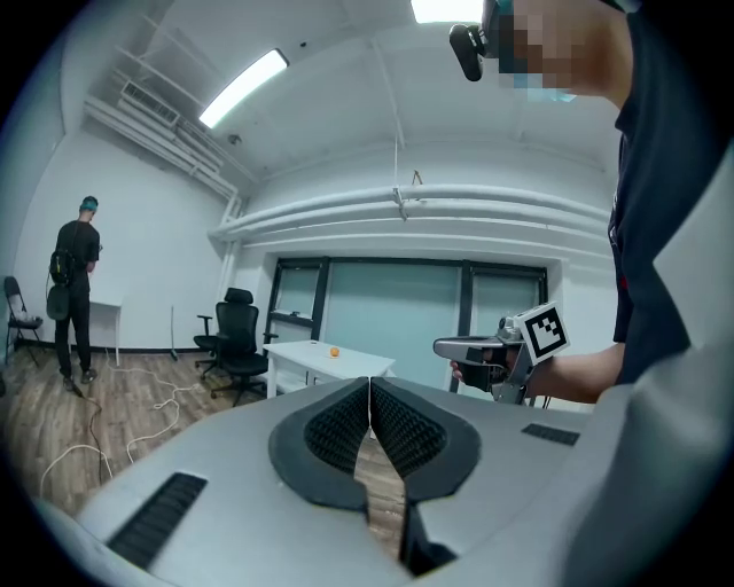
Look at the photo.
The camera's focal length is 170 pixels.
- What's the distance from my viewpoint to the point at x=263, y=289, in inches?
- approx. 93.9 in
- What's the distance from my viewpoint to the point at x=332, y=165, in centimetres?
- approx. 210.9 cm
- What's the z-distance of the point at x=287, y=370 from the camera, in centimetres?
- approx. 233.5 cm
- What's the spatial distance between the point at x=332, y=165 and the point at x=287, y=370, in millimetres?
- approx. 3074 mm
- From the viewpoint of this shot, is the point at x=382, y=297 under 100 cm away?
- no
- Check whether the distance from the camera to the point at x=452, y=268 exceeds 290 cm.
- no
